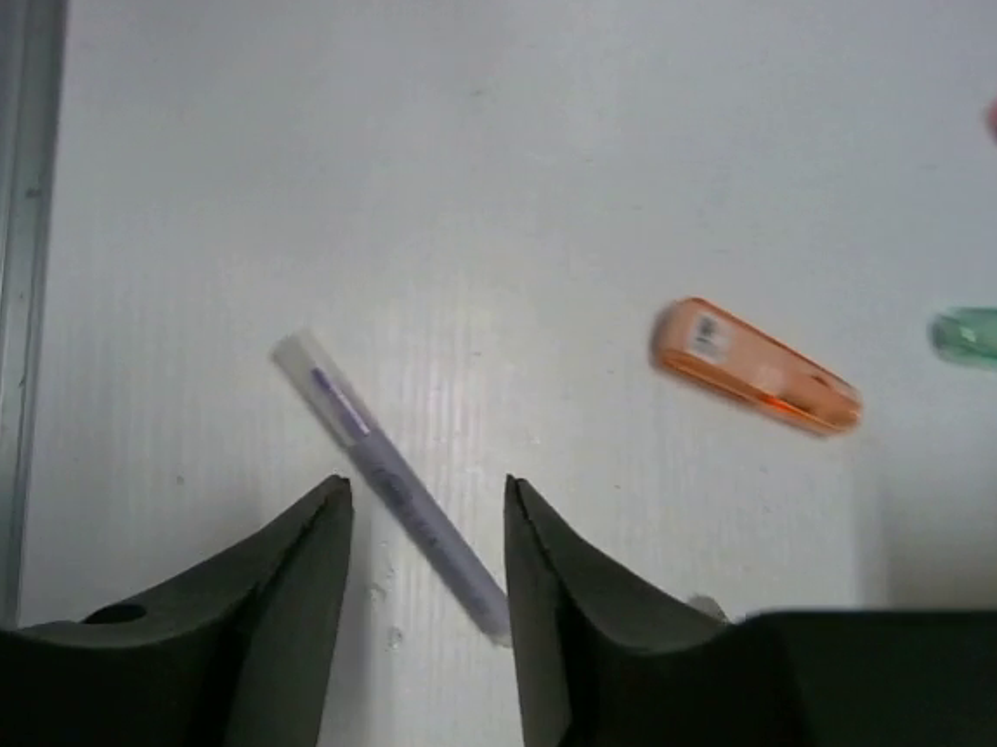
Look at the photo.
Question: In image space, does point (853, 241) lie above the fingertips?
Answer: yes

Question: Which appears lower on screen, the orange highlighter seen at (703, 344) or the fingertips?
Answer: the fingertips

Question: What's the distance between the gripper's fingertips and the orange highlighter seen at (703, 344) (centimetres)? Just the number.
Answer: 13.6

